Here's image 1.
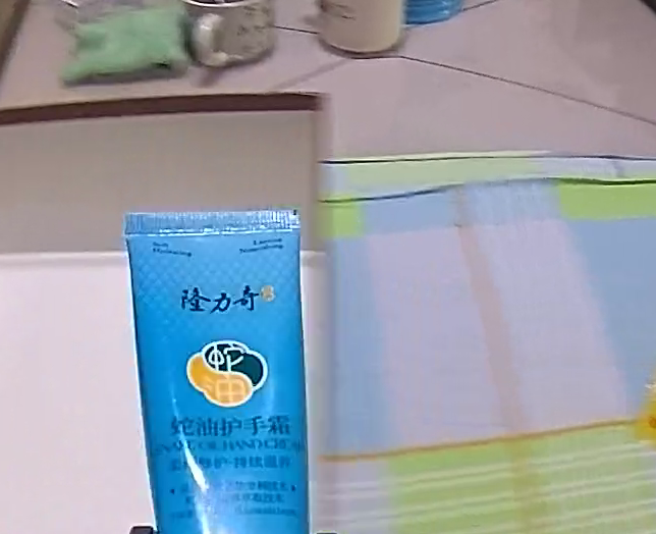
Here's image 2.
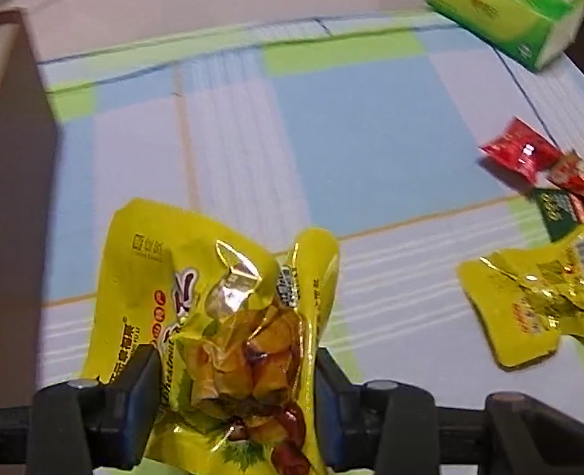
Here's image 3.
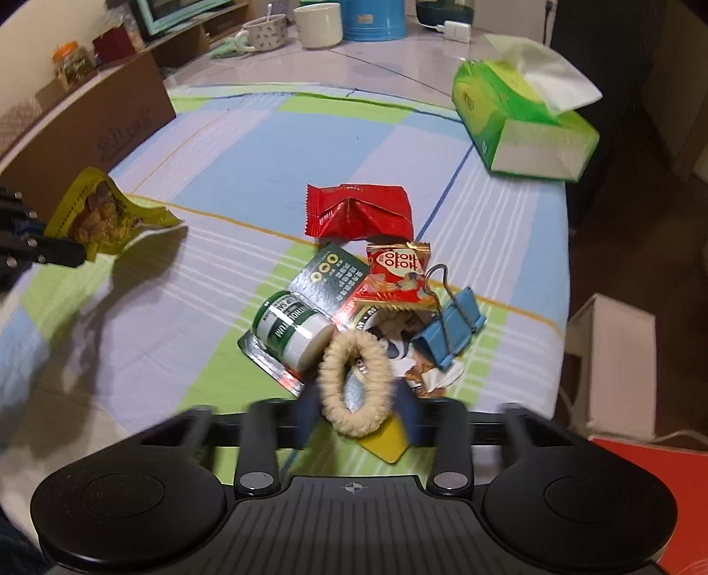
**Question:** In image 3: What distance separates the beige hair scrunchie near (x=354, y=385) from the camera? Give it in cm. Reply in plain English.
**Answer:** 17.2 cm from the camera.

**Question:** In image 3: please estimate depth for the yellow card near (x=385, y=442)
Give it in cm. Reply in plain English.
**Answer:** About 15.4 cm from the camera.

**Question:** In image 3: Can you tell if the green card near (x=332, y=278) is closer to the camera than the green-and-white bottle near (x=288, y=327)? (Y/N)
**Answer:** N

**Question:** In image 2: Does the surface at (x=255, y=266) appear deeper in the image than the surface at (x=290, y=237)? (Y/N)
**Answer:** N

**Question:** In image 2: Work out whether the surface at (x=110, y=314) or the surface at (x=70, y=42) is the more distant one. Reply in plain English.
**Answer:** That would be the surface at (x=70, y=42).

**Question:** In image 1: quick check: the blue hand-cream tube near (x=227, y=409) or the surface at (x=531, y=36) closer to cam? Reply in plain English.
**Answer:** The blue hand-cream tube near (x=227, y=409), by the look of it.

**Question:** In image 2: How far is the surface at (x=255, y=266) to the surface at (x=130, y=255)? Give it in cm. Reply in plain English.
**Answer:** I'd say 3.7 cm.

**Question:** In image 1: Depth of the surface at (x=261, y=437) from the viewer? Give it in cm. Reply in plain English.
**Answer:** The camera is 13.9 cm from the surface at (x=261, y=437).

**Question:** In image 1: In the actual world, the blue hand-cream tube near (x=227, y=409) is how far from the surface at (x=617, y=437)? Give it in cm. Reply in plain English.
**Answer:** Somewhere around 32.2 cm.

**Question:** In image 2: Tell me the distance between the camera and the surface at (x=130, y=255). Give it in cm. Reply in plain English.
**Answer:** Estimated at 16.0 cm.

